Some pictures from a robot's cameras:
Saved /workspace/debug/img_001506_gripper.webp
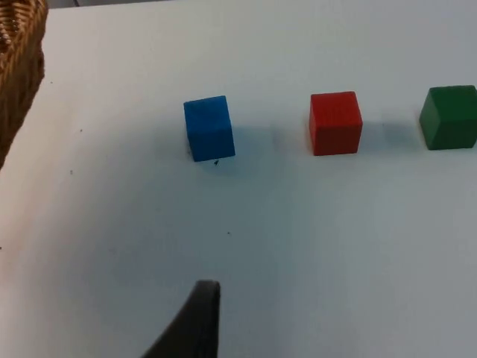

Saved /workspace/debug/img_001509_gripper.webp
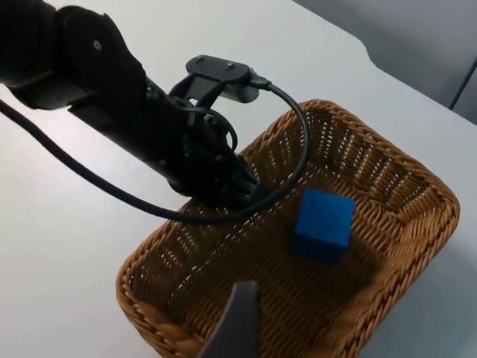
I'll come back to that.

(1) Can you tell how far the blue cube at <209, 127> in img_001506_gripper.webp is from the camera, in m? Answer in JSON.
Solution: {"result_m": 0.487}
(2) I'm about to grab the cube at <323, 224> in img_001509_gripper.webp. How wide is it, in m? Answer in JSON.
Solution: {"result_m": 0.050}
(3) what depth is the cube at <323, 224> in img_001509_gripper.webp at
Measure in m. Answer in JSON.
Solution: {"result_m": 0.426}
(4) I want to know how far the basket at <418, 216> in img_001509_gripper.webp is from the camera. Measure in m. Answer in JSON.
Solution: {"result_m": 0.464}
